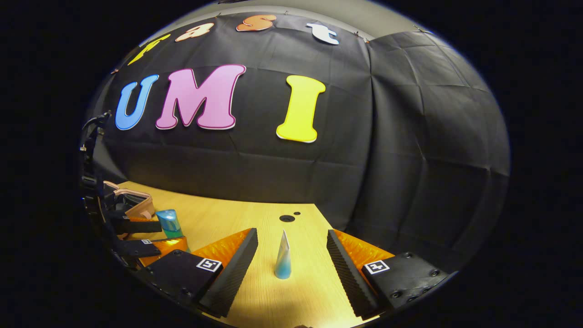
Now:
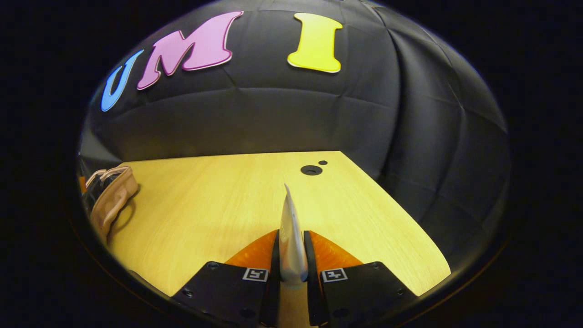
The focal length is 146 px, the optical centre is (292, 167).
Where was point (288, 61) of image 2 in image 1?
[277, 133]
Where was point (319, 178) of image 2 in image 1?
[291, 224]
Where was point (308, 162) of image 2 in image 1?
[286, 212]
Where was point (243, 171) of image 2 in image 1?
[238, 215]
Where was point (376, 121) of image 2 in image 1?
[345, 178]
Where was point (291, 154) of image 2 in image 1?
[274, 205]
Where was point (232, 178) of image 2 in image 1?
[230, 219]
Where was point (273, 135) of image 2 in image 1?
[261, 189]
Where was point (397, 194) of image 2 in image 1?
[363, 236]
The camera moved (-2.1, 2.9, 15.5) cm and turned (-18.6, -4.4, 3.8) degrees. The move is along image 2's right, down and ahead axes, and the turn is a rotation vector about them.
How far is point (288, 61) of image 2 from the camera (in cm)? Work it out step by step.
In image 1: (277, 133)
Lens distortion: too large to triangulate
Estimated depth ≈ 29.8 cm
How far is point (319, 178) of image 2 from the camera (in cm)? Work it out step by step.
In image 1: (291, 224)
Lens distortion: too large to triangulate
Estimated depth ≈ 33.8 cm
